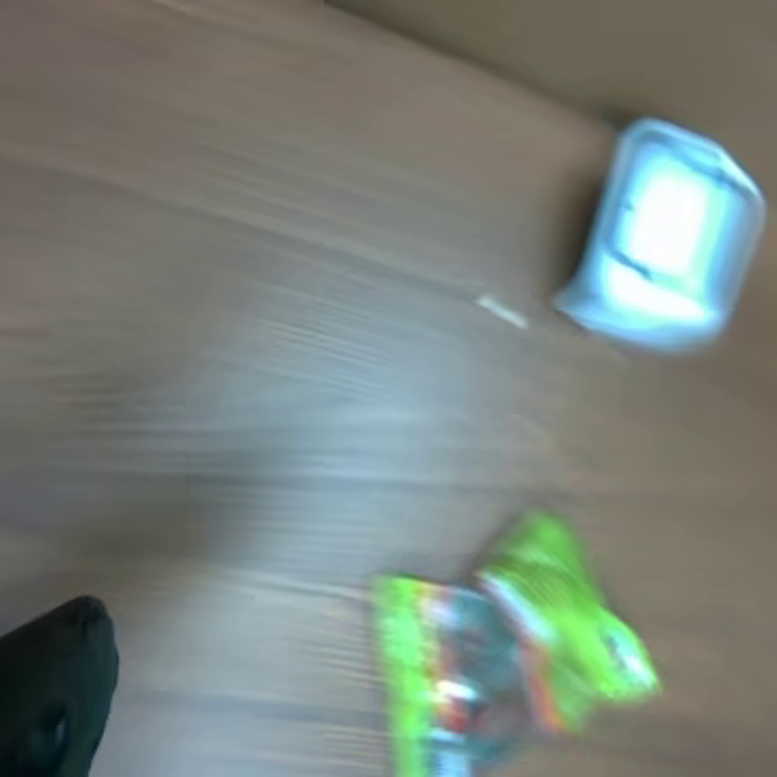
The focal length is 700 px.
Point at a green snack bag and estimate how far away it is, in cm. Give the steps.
Location: (588, 668)
Edge pixels: (515, 530), (599, 702)
Apparent size = sqrt((599 - 515)^2 + (702 - 530)^2) = 191 px
Physical size: about 13.7 cm
Distance = focal length * physical size / apparent size = 700 * 13.7 / 191 = 50.2 cm
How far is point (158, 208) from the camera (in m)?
0.419
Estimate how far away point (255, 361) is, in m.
0.432
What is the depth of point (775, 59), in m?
0.451
